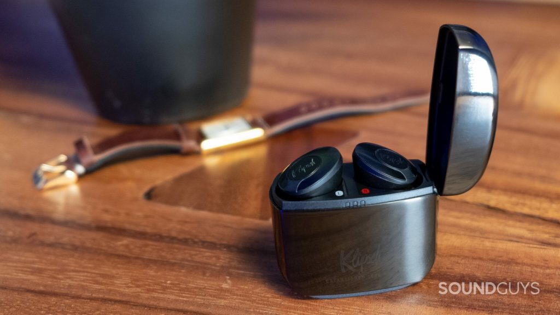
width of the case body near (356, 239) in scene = 4 cm.
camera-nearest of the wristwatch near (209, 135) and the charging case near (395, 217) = The charging case.
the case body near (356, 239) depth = 22 cm.
